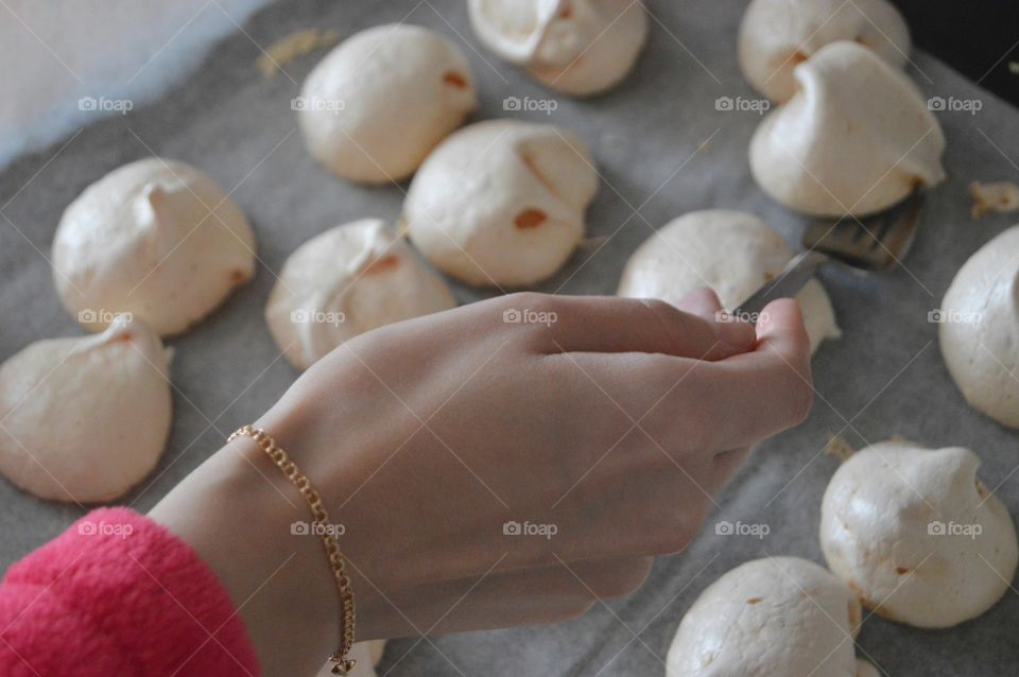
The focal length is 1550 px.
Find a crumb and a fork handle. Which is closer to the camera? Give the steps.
Crumb: at (293, 49), depth ≈ 54.5 cm
Fork handle: at (782, 283), depth ≈ 46.1 cm
Compare the depths: 46.1 < 54.5
Answer: fork handle
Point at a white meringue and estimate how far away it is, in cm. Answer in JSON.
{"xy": [722, 264], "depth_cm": 47.9}
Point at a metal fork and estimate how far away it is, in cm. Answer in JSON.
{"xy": [845, 249], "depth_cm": 48.3}
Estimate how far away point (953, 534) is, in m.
0.435
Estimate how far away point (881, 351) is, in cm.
48.2
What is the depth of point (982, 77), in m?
0.498
